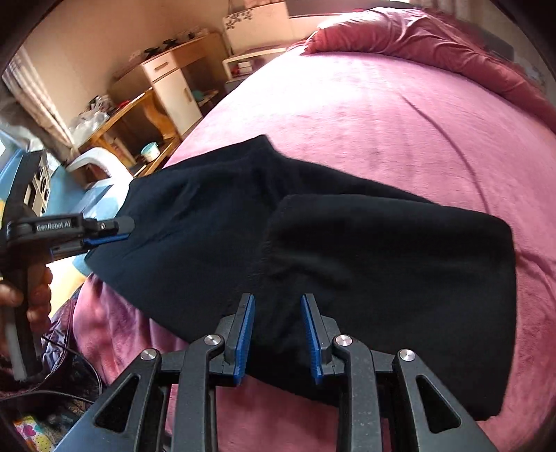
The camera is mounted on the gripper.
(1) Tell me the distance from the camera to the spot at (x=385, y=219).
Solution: 149 mm
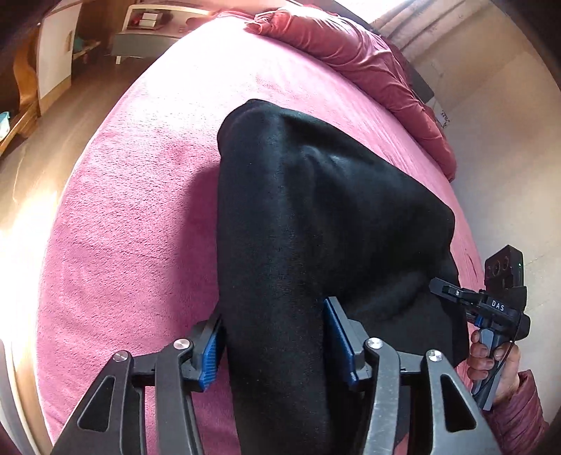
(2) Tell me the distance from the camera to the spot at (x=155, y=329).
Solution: 111 mm
